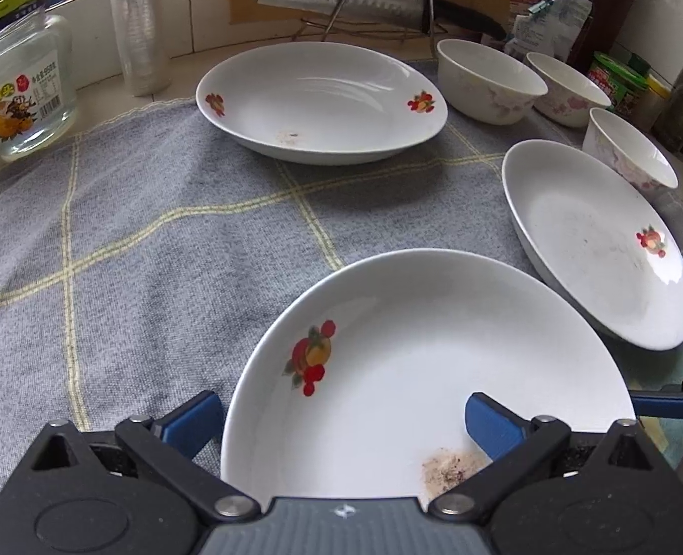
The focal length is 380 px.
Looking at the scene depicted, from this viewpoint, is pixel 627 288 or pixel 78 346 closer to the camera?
pixel 78 346

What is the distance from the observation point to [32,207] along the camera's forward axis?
0.197 m

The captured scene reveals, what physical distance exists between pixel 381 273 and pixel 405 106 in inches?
7.40

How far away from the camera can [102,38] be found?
27.3cm

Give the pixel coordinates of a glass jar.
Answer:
(17,100)

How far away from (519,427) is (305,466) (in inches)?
3.15

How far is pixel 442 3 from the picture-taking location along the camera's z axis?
0.318 metres

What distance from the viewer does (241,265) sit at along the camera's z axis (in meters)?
0.186

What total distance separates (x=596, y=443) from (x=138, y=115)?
34.1 centimetres

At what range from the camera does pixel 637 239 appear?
0.794 ft

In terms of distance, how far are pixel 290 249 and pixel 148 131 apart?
0.164 metres

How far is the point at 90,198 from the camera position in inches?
8.04

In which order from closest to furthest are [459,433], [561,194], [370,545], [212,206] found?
[370,545]
[459,433]
[212,206]
[561,194]

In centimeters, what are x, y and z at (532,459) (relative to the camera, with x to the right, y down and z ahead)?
(4.4, 4.1, 7.1)

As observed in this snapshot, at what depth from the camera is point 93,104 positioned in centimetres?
28.1

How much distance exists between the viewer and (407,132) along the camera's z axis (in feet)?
0.830

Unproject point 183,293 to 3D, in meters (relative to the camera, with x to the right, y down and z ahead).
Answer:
(-0.077, 0.007, 0.172)

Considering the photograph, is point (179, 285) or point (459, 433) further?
point (179, 285)
